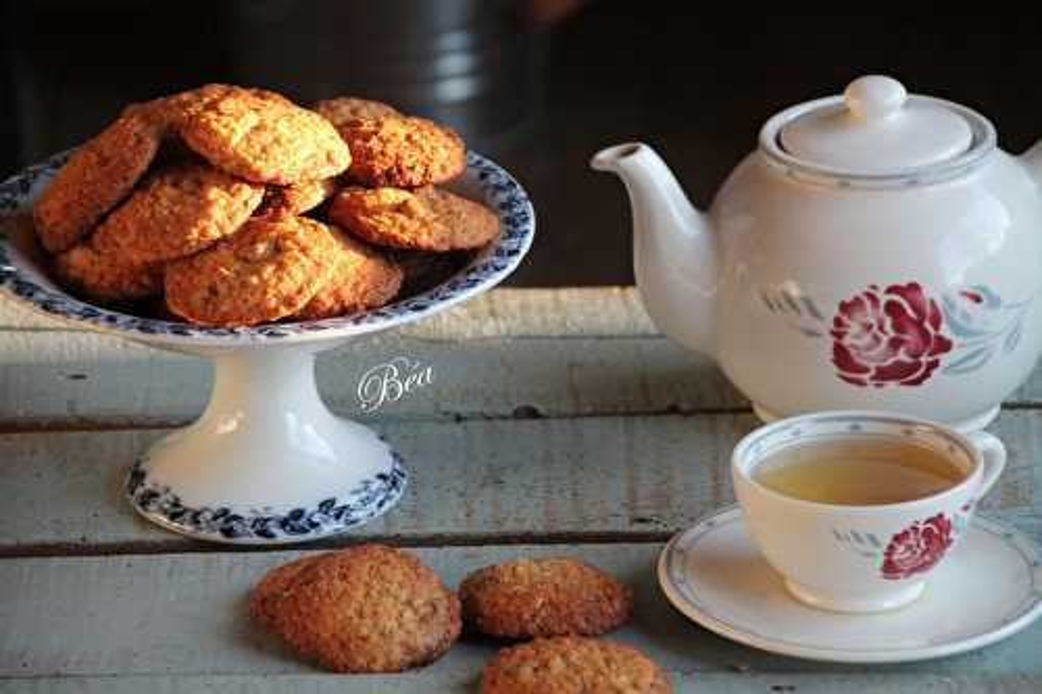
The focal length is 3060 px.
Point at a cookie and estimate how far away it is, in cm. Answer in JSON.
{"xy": [365, 611], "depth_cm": 112.0}
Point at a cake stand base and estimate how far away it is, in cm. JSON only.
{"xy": [265, 459], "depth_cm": 125.9}
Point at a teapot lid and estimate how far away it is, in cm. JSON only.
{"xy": [878, 132], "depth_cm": 125.8}
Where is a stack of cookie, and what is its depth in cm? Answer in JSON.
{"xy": [255, 203], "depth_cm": 117.5}
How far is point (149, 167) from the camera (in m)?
1.204
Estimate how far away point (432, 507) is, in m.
1.257
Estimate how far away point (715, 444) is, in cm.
130.1
